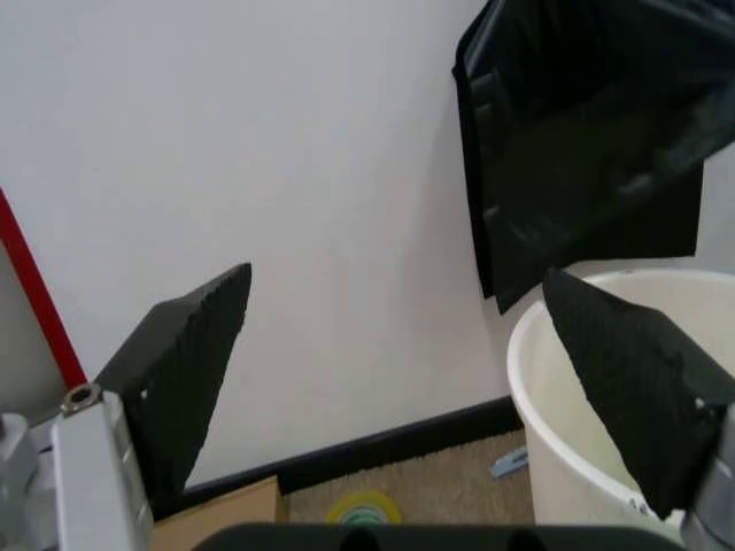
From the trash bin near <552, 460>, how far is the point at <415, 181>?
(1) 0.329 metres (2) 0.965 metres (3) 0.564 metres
(1)
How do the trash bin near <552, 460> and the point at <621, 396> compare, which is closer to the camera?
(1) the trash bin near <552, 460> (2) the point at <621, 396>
(2)
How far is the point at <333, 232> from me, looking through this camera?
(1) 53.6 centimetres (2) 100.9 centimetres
(1)
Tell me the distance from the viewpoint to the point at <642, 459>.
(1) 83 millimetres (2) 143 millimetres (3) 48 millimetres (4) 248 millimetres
(1)
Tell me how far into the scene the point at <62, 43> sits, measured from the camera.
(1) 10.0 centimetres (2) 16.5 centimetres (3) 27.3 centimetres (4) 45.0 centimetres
(4)
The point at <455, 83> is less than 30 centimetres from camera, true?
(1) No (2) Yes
(1)
